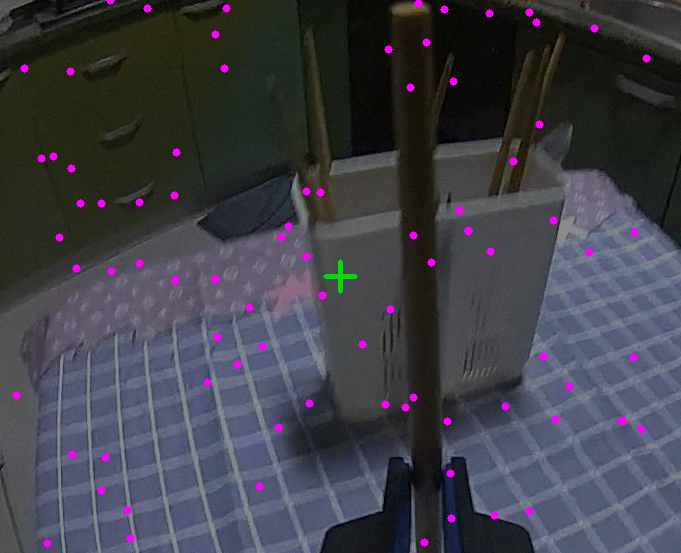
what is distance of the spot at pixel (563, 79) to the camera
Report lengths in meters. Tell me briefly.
0.971 metres from the camera.
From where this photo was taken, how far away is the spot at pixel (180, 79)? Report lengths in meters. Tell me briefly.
1.609 metres from the camera.
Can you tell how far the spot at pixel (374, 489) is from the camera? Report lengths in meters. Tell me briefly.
0.332 metres, roughly.
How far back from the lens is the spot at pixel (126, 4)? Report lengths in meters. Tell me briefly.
Approximately 1.370 metres.
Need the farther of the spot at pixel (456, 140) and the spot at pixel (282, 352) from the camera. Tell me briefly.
The spot at pixel (456, 140) is further.
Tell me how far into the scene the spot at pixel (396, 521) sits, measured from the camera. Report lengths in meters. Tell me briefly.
It's roughly 0.095 metres from the lens.
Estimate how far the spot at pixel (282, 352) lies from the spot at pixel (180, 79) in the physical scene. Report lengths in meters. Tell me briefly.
About 1.421 metres, straight-line.
